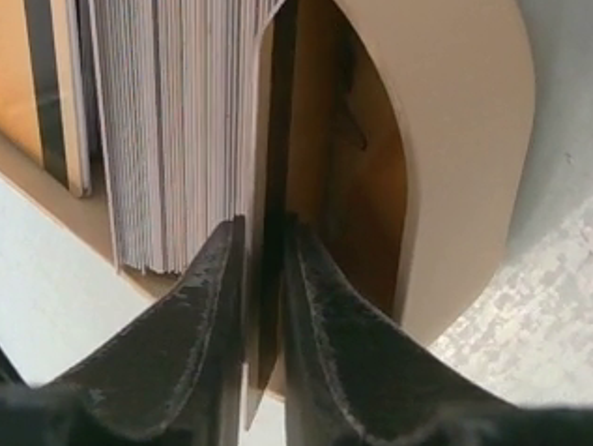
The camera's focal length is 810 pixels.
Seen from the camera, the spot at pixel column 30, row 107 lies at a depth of 215 mm.
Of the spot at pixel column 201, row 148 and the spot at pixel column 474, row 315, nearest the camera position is the spot at pixel column 201, row 148.
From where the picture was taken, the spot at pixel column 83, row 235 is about 211 mm away.
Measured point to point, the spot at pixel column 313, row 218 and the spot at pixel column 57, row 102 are 83 mm apart.
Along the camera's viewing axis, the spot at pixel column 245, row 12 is 133 mm out.
